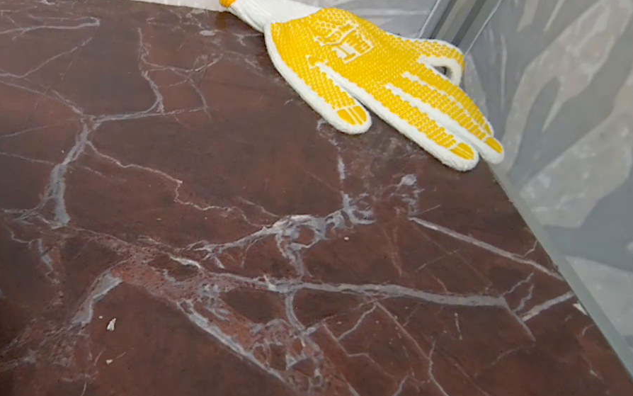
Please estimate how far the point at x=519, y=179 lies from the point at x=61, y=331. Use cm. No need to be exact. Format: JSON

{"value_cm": 39}

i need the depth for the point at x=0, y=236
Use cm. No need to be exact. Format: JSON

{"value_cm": 19}

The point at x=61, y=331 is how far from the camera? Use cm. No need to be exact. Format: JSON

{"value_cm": 17}

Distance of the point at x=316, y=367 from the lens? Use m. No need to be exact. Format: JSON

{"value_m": 0.21}

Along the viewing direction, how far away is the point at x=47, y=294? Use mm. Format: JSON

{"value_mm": 179}

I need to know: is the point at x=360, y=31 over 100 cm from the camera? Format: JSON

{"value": false}

